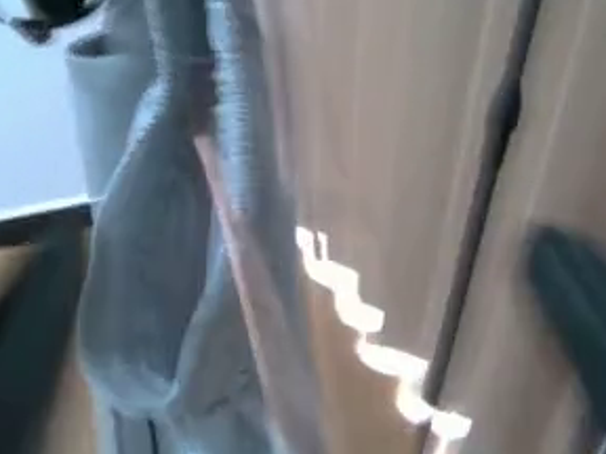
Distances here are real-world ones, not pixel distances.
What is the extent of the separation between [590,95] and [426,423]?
0.778 m

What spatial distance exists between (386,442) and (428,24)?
77.8 cm

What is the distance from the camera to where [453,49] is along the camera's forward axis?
0.975 meters

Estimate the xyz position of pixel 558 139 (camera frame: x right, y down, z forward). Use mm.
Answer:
(318, -107, 879)

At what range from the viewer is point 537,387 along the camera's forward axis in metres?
1.031

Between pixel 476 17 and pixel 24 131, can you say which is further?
pixel 24 131

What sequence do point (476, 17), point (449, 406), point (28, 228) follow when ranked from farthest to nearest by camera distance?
point (28, 228) > point (449, 406) > point (476, 17)

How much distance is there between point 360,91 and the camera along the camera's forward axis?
1186mm

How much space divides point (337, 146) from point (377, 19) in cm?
32.8

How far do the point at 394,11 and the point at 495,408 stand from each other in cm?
66.2

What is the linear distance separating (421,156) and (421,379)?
46.3 centimetres

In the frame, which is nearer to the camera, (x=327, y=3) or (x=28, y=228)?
(x=327, y=3)

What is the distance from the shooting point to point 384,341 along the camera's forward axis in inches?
56.99

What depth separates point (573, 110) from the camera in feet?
2.754

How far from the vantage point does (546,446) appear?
3.392 feet

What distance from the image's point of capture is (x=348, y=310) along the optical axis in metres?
1.543

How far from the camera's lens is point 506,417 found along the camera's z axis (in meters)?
1.117

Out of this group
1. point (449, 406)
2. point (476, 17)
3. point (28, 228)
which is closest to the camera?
point (476, 17)

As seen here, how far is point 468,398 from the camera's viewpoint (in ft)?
4.078

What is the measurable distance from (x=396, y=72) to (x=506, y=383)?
0.520 metres

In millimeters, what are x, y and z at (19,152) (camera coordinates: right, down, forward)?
(-750, -197, 1783)

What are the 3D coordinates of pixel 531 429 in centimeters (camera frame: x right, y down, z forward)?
(35.3, 31.5, 106.1)
